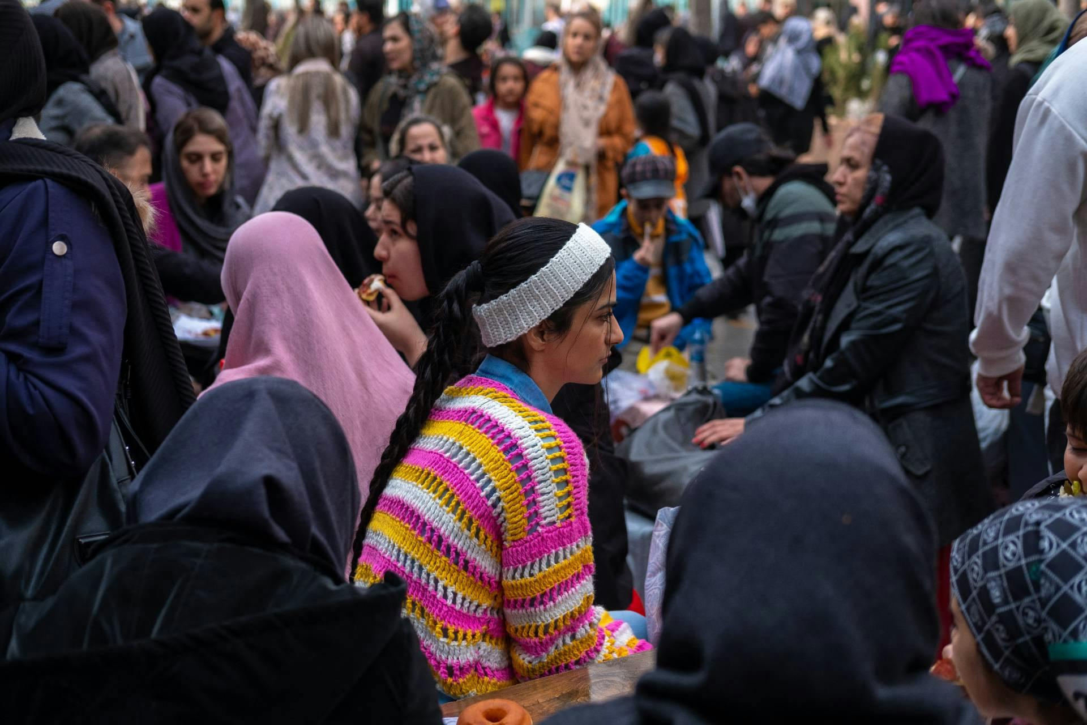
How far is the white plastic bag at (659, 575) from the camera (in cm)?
216.6
